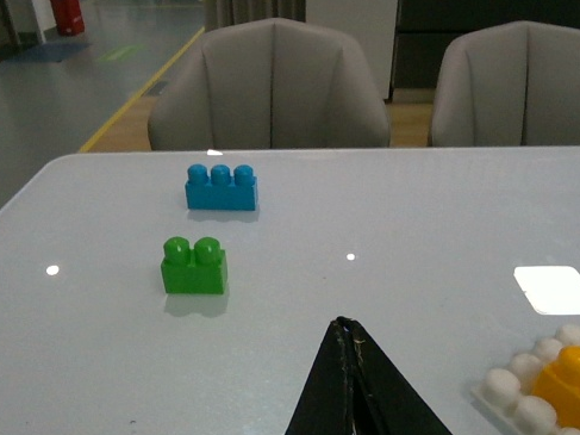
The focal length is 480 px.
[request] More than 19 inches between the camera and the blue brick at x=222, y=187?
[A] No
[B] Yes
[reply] B
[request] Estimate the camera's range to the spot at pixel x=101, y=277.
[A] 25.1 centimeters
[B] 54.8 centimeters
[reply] B
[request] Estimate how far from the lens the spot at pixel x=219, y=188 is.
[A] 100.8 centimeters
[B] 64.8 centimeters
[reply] B
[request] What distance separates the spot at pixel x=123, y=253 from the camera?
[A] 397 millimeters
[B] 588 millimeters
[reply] B
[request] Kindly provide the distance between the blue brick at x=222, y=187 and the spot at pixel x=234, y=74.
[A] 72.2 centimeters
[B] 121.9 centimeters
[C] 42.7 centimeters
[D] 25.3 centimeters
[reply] C
